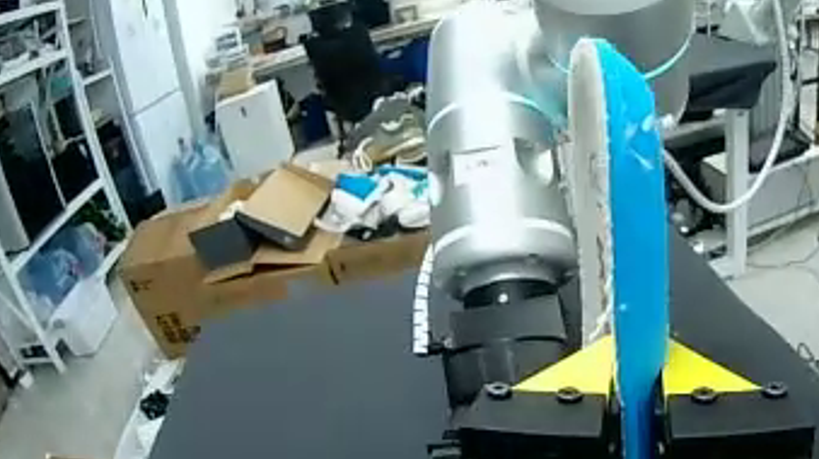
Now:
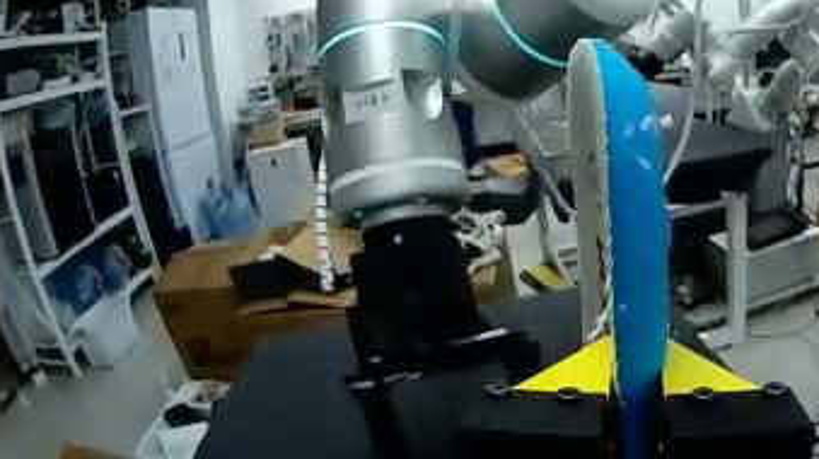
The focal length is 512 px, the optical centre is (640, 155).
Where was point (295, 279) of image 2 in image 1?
[259, 237]
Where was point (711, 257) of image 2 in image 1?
[708, 180]
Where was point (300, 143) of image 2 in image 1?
[270, 87]
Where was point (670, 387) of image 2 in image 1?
on the gripper
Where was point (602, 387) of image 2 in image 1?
on the gripper
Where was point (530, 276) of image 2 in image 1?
hidden
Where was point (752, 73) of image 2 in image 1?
out of view
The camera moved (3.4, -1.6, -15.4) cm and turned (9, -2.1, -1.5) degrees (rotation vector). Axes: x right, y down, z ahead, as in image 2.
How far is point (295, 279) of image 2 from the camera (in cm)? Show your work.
Match in image 1: (259, 237)
Lens distortion: too large to triangulate
Depth: about 121.9 cm
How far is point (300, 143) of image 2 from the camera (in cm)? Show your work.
Match in image 1: (270, 87)
Lens distortion: too large to triangulate
Depth: about 328.1 cm
